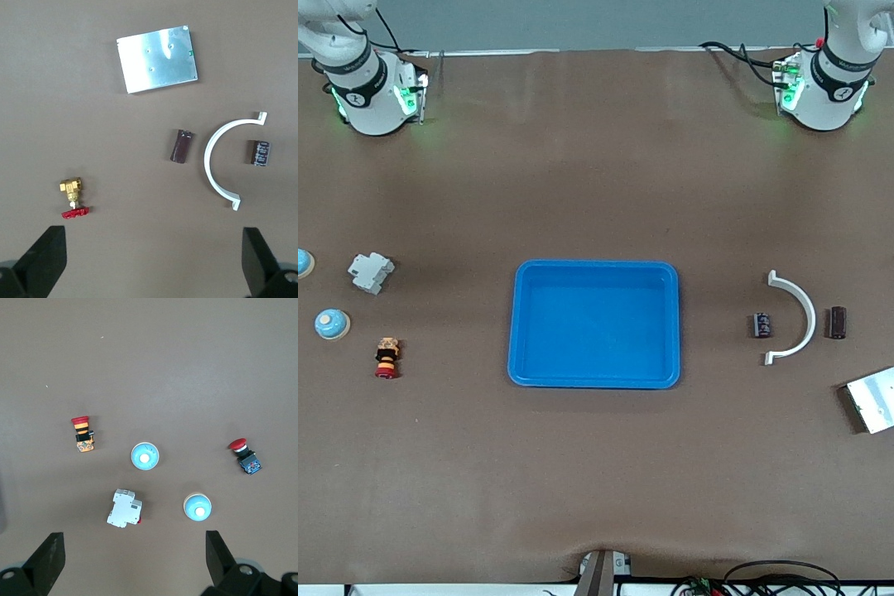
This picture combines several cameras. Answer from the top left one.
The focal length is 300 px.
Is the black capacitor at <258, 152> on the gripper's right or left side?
That's right.
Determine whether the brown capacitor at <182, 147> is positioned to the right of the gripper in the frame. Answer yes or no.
Yes
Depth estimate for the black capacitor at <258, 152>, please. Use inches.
I'd estimate 22.5 inches.
